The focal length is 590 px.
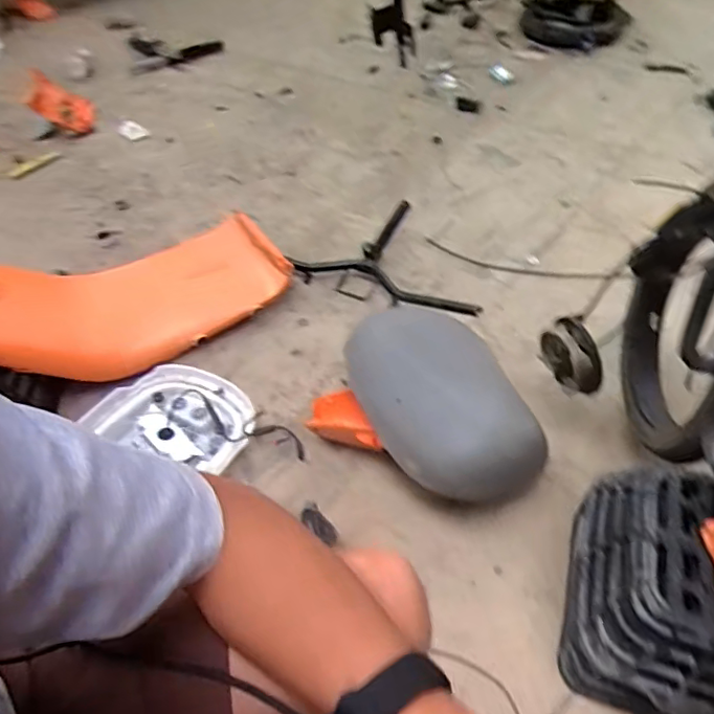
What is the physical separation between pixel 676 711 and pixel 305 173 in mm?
1295

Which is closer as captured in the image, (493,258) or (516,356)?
(516,356)

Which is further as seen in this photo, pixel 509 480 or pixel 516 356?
pixel 516 356

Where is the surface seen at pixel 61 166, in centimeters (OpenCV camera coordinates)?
(-75.4, -48.4, 151.5)

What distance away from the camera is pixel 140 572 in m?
0.33

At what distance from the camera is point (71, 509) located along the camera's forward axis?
29.2 centimetres

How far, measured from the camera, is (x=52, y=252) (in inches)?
51.53

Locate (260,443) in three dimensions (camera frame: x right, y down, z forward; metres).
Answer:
(-0.160, 0.143, 0.982)

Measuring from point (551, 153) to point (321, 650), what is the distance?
1530mm

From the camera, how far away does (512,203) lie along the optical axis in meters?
1.46

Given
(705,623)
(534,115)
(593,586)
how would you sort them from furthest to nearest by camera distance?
(534,115), (593,586), (705,623)

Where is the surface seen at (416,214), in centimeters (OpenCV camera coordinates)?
(14.2, -34.2, 142.3)

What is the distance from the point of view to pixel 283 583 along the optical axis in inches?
13.66

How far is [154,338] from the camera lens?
1.07m

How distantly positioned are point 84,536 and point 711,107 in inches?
79.31

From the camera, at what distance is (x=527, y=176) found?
152.0cm

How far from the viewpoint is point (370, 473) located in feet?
3.18

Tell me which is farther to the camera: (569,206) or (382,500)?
(569,206)

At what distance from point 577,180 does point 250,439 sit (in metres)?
1.08

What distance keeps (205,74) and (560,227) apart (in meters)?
1.14

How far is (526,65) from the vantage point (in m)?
1.94

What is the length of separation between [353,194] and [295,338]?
18.85 inches

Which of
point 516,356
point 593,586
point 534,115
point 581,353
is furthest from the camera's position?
point 534,115
